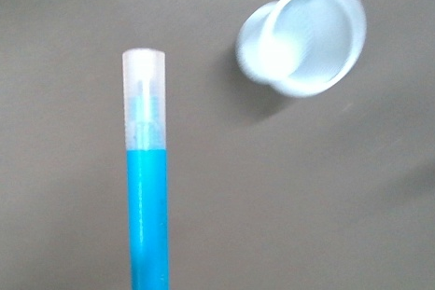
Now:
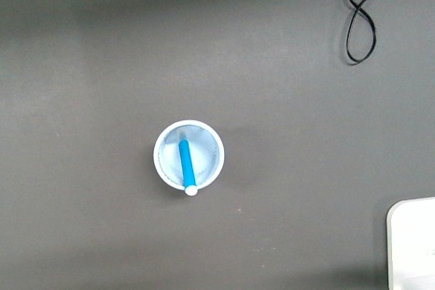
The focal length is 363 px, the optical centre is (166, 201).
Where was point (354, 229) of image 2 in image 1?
out of view
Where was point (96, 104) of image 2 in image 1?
[132, 21]
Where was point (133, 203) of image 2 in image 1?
[214, 142]
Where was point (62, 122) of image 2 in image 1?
[91, 61]
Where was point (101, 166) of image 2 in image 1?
hidden
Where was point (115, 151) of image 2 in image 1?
[174, 80]
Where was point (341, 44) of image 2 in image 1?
out of view
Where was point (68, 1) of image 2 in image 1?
out of view
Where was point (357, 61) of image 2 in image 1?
out of view
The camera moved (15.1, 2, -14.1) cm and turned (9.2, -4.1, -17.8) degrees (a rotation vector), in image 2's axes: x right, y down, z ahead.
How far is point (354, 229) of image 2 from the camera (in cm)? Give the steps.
Same point in image 1: out of view, so can't triangulate
Depth ≈ 57.2 cm
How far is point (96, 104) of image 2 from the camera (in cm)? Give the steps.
Same point in image 1: (132, 21)
Lens distortion: small
Corrected for the turn = (132, 21) rotated by (-9.2, 4.1, 17.8) degrees = (203, 90)
Disparity in x = 203 - 96 = 107 px
Pixels from centre = 203 - 166 = 37 px
Depth = (focal length · move right - pixels from centre · move ahead) / disparity = (363 · 15.1 - 37 · (-14.1)) / 107 = (5481.3 - (-521.7)) / 107 = 6003 / 107 = 56.1 cm
